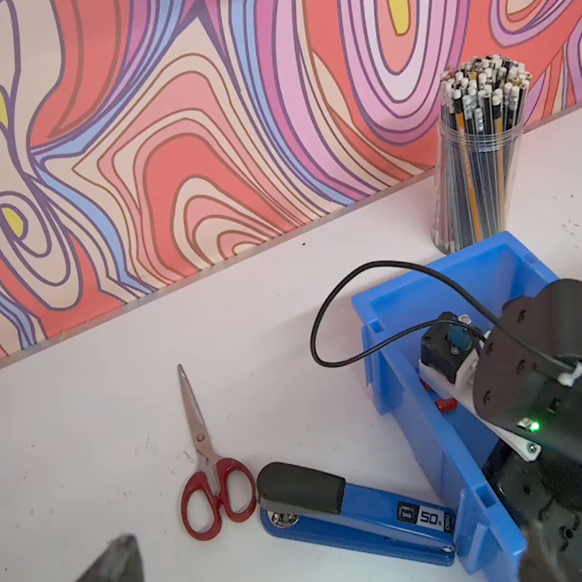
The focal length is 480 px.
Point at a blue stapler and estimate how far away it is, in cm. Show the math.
Pixel: (315, 508)
Edges: (350, 548), (361, 485)
Size in the image = √((361 - 350)² + (548 - 485)²) = 64 px
Real size ≈ 4.9 cm
Depth = focal length × real size / size in the image = 480 × 4.9 / 64 = 36.8 cm
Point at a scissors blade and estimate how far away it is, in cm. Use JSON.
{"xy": [185, 388], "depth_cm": 49.0}
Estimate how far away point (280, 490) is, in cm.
34.5
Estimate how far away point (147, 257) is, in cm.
59.2
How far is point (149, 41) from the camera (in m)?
0.470
